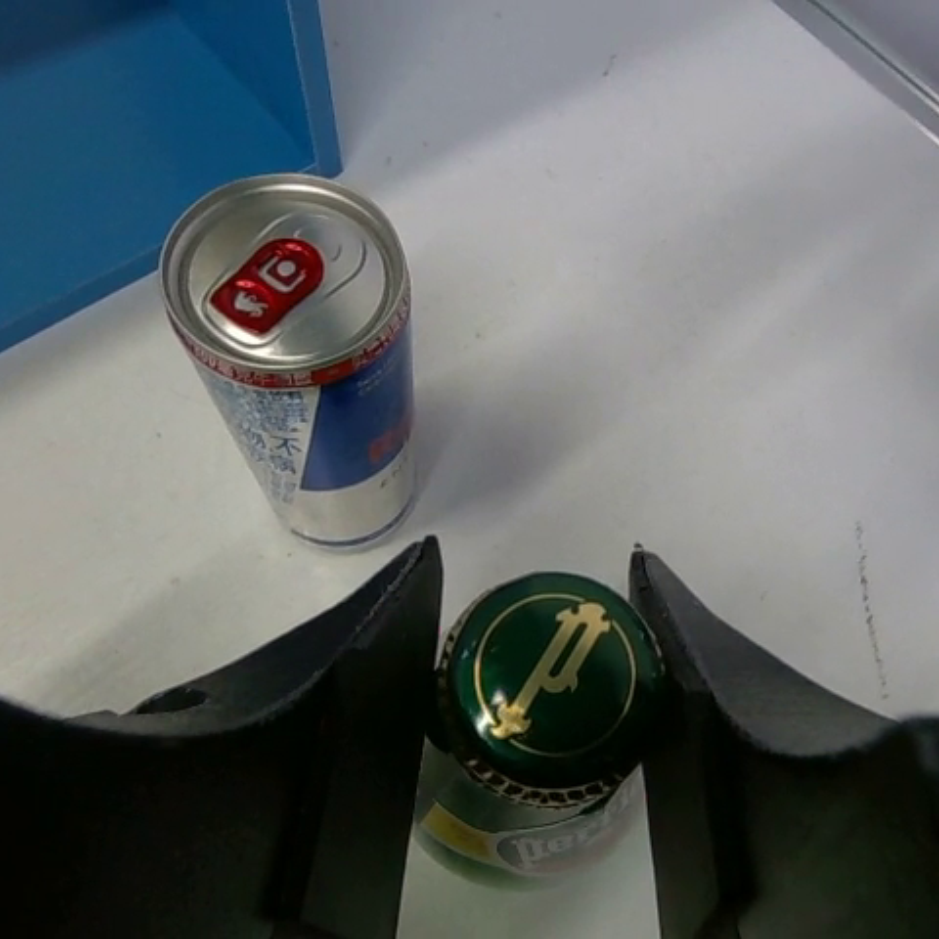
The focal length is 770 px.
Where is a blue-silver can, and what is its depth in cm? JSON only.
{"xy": [302, 362], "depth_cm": 16.0}
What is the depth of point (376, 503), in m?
0.242
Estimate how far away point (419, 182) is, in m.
0.346
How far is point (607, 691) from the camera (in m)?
0.095
